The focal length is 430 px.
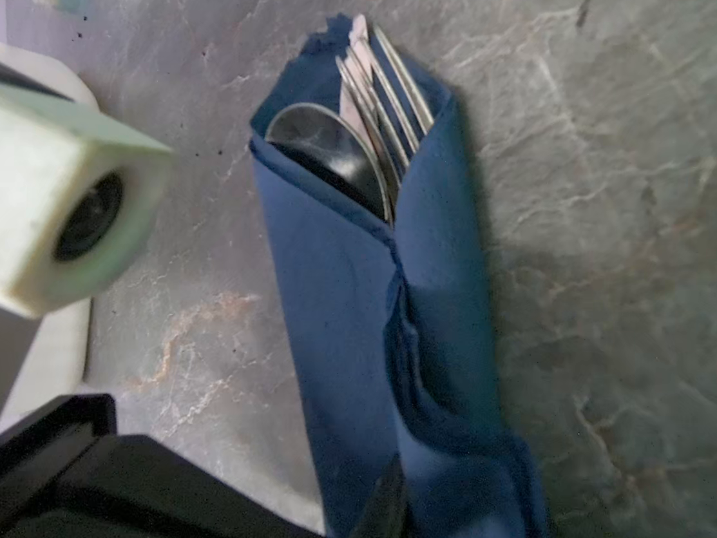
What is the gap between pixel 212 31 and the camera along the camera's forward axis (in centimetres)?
19.6

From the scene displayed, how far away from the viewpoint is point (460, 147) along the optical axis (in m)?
0.096

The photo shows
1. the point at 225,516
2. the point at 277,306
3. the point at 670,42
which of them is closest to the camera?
the point at 670,42

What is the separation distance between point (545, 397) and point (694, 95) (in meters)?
0.061

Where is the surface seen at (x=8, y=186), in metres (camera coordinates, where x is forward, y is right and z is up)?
(0.078, -0.051, 0.012)

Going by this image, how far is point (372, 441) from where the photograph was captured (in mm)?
115

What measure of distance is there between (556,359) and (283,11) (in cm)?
13.9

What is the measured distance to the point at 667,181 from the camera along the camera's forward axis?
6.5 centimetres

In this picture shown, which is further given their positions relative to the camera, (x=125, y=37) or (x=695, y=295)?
(x=125, y=37)

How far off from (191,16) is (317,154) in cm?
13.4

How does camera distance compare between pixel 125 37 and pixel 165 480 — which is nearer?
pixel 165 480

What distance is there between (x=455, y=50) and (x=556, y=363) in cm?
7.1

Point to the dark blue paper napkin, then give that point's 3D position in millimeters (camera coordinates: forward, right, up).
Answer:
[352, 292], at (115, 0, -5)

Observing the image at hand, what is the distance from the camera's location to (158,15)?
241 mm

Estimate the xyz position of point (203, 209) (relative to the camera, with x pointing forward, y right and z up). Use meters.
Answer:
(0.212, -0.065, 0.026)

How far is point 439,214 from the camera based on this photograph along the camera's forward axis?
0.305 ft

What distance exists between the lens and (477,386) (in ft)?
0.302

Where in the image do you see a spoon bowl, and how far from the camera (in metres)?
(325, 152), 0.121 metres

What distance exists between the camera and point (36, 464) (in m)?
0.121
